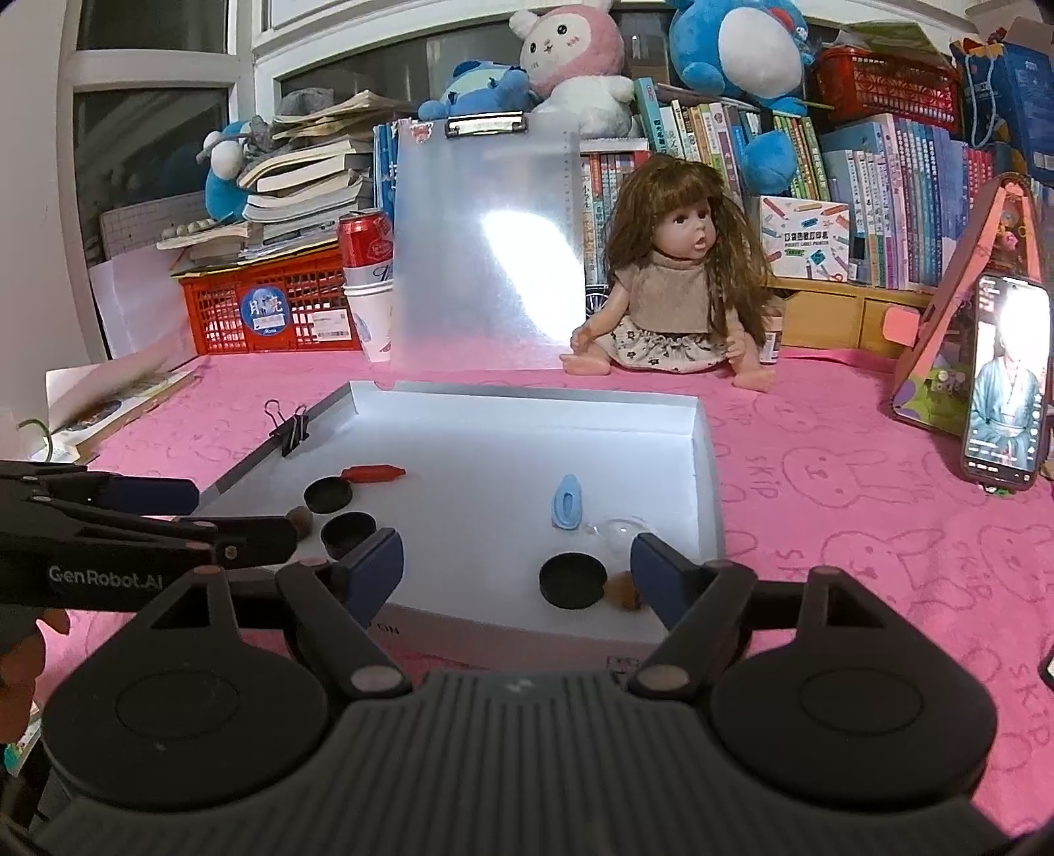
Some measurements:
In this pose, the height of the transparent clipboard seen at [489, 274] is 270 mm.
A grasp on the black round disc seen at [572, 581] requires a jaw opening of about 33 mm.
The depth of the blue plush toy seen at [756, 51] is 427 mm.
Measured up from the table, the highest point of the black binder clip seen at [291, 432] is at 36 mm.
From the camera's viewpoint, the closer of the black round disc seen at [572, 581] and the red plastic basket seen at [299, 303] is the black round disc.
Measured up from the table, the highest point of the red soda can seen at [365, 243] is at 174 mm.
